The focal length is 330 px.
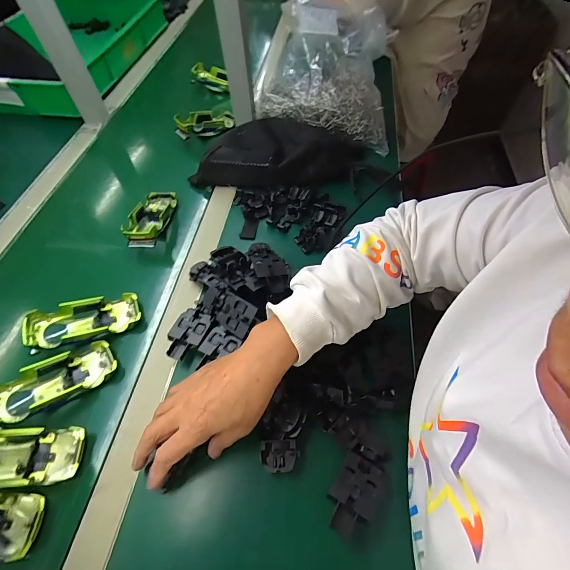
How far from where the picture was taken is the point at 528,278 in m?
0.229

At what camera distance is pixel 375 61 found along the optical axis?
2.285 feet

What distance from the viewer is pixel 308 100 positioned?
0.619 m

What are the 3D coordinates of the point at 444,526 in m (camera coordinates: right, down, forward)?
(0.119, 0.179, 0.248)

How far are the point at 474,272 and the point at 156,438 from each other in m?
0.329

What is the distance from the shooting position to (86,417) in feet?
1.345

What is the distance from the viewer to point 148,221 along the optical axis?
22.49 inches

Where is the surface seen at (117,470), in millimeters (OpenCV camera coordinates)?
(-181, 199, 363)

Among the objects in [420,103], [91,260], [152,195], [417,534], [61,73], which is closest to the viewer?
[417,534]

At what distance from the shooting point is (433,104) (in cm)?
97.1

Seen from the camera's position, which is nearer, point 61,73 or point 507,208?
point 507,208

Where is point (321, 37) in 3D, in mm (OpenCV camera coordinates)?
(72, -489, 637)

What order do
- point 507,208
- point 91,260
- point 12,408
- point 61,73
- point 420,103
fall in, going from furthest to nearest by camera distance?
point 420,103 > point 61,73 > point 91,260 > point 12,408 > point 507,208

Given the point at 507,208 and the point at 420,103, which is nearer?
the point at 507,208

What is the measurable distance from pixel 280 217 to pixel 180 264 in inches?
7.14

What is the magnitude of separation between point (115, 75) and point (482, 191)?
95.2 cm

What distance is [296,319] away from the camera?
0.321 meters

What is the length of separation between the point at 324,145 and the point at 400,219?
326 millimetres

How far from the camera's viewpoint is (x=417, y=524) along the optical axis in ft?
0.988

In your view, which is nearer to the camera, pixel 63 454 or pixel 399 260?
pixel 399 260

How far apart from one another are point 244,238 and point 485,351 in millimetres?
381

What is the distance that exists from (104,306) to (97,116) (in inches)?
20.00

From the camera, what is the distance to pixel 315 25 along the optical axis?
0.624m
